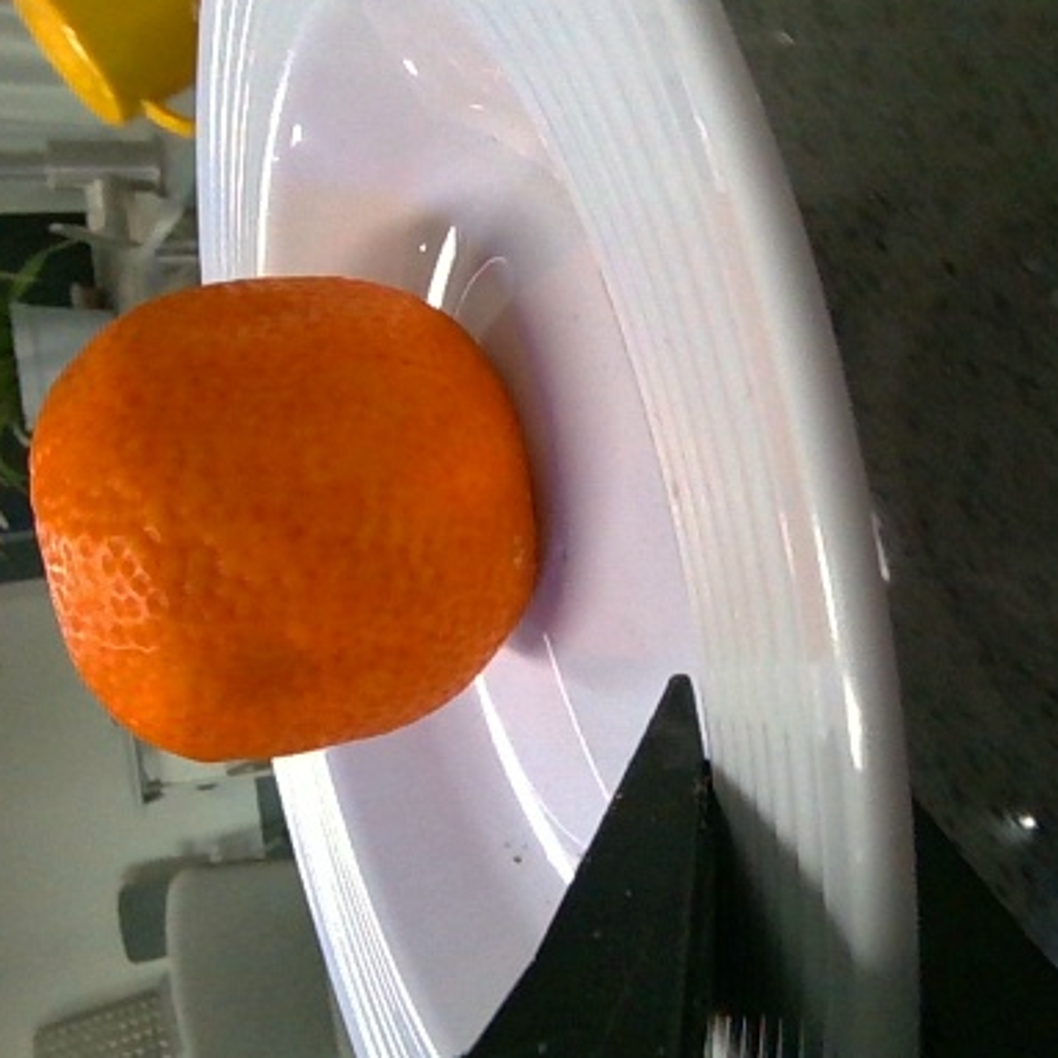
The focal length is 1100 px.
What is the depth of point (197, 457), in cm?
12.9
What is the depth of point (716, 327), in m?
0.07
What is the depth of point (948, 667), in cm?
18.8
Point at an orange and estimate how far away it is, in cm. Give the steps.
Location: (283, 487)
Edges: (46, 563), (527, 459)
Span in the image = sqrt((527 - 46)**2 + (563 - 459)**2) = 492 px
Physical span ~ 6.3 cm
Distance = focal length * physical span / span in the image = 1100 * 6.3 / 492 = 14.1 cm
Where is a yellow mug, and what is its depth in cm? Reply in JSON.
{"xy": [111, 4], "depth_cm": 43.5}
